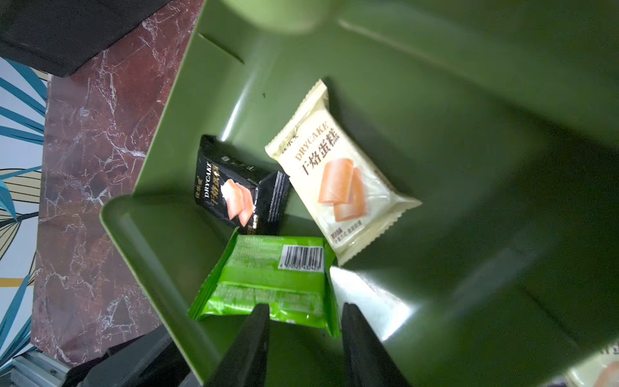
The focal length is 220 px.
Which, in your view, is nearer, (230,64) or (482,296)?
(482,296)

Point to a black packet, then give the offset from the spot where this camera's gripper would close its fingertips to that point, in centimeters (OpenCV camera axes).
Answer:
(234, 187), offset (-4.7, -5.2, 5.1)

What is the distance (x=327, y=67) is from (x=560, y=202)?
0.411 ft

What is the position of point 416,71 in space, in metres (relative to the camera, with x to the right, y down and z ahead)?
(0.057, -0.057, 0.111)

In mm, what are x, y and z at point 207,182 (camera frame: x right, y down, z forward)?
(-71, -6, 160)

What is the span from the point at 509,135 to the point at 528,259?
0.167ft

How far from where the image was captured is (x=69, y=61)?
371 millimetres

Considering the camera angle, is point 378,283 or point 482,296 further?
point 378,283

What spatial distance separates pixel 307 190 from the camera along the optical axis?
0.132 metres

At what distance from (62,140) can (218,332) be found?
1.728 ft

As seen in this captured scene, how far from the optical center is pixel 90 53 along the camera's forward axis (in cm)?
36.3

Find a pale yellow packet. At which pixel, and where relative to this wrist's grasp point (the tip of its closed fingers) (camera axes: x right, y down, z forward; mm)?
(337,181), offset (18, -55, 25)

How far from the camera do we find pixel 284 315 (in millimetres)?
106

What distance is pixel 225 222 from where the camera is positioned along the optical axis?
15.9cm

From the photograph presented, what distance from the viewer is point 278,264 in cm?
12.4

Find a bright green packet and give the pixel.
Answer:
(268, 278)

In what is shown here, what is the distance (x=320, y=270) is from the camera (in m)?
0.119

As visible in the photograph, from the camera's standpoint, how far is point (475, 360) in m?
0.089

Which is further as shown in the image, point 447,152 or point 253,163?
point 253,163

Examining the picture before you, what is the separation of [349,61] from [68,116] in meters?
0.543
